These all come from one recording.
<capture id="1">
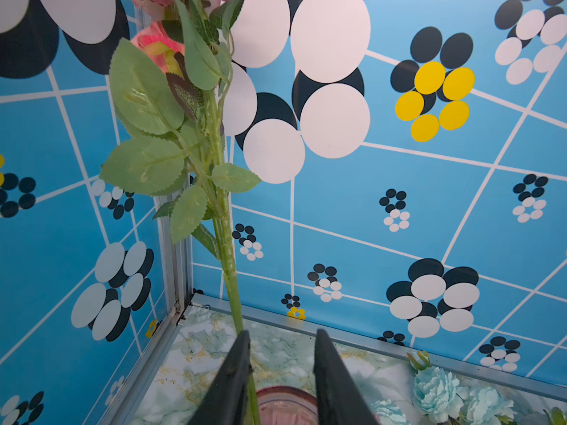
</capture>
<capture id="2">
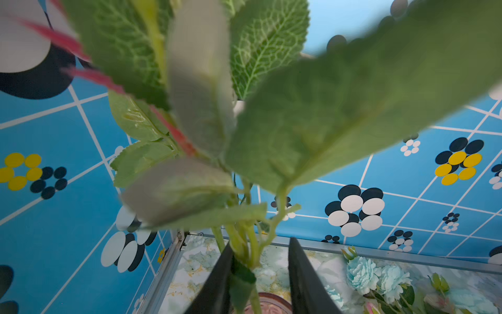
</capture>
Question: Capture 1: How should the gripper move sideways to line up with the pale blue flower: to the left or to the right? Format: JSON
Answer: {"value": "right"}

